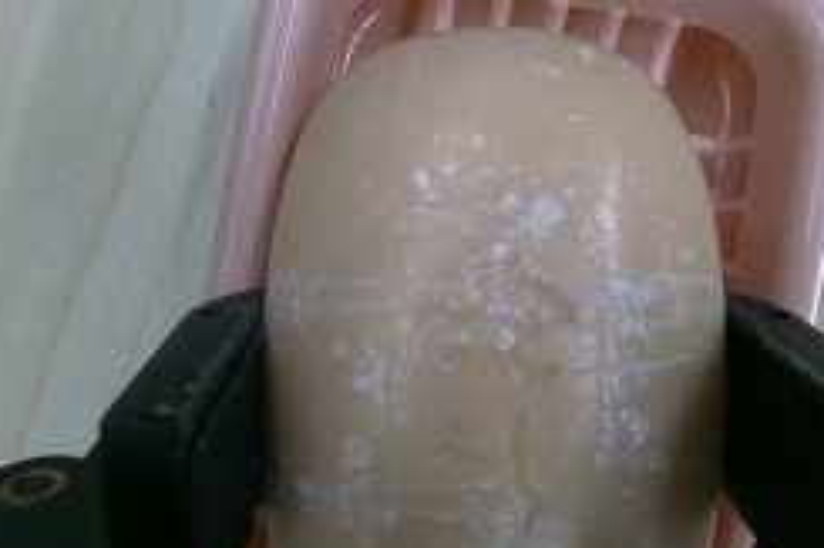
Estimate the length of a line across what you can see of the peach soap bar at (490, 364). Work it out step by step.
Physical span ≈ 5.1 cm
Edges: (269, 362), (720, 368)
Span in pixels = √((720 − 269)² + (368 − 362)²) = 451 px
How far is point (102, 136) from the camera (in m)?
0.136
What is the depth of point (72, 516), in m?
0.062
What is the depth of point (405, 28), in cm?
12.3
